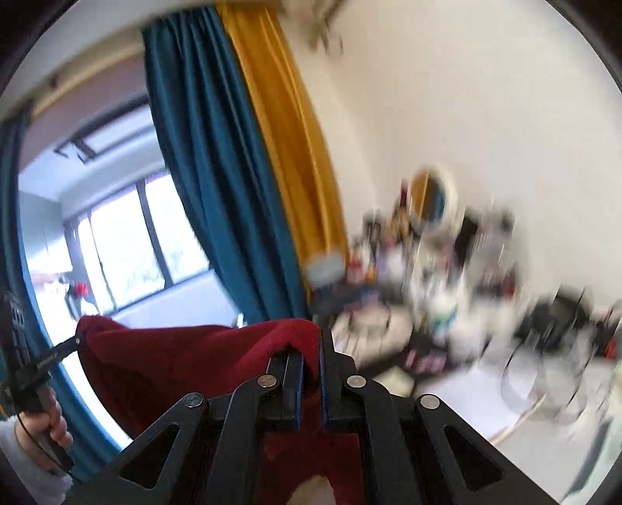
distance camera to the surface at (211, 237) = 775mm
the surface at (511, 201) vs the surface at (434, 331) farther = the surface at (434, 331)
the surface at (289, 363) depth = 89mm
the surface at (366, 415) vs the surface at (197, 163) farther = the surface at (197, 163)
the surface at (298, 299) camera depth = 837mm
